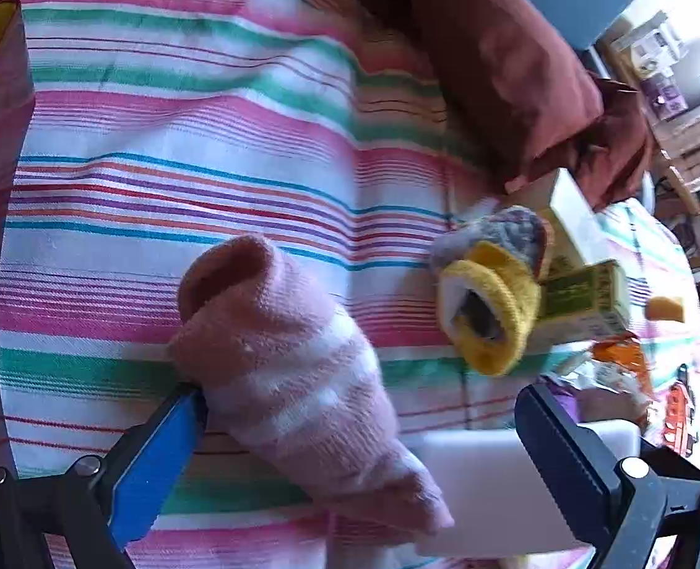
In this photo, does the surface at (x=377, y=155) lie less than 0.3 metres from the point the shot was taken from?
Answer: Yes
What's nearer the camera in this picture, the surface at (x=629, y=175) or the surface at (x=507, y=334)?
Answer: The surface at (x=507, y=334)
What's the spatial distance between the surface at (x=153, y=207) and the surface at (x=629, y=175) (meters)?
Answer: 0.352 metres
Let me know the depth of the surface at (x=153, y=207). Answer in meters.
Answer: 0.126 metres
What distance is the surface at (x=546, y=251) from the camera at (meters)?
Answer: 0.155 metres
